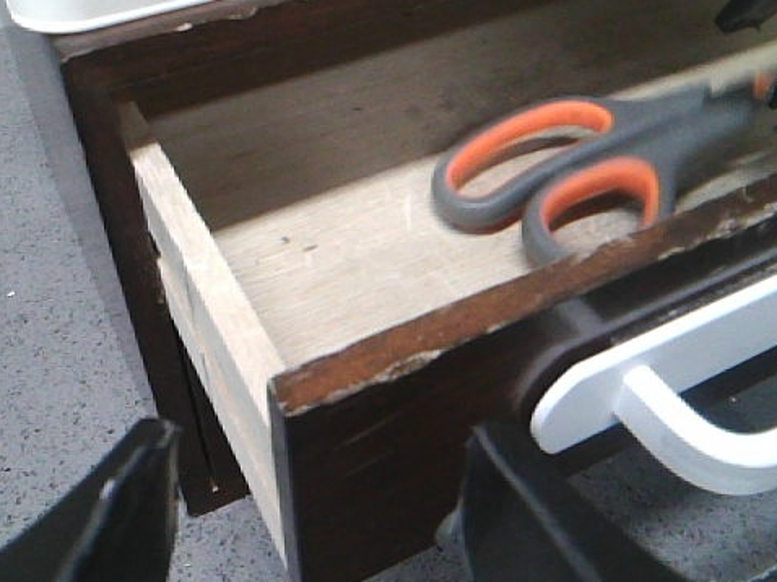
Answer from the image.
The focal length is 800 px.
The horizontal offset in the image from the tool tip to the scissors is 112 mm to the right.
The Euclidean distance from the gripper fingertips to the drawer at x=252, y=125 is 209 mm.
The axial distance from the jaws to the scissors is 162 mm.
In the wrist camera image, the vertical offset of the scissors from the gripper's pointing line is 10 mm up.
